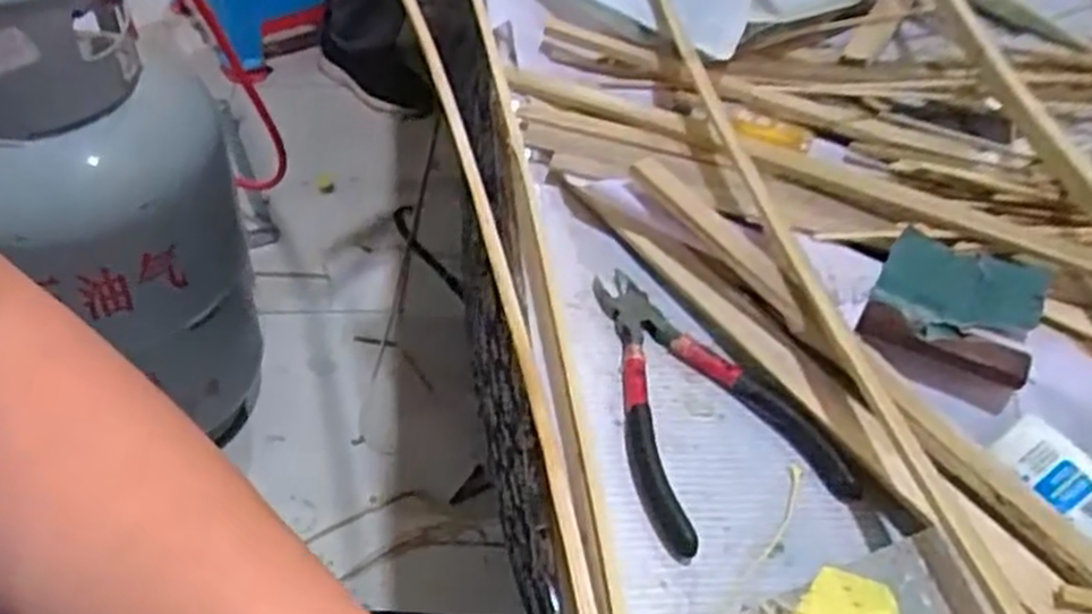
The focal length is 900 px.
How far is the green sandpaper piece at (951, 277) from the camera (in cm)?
42.6
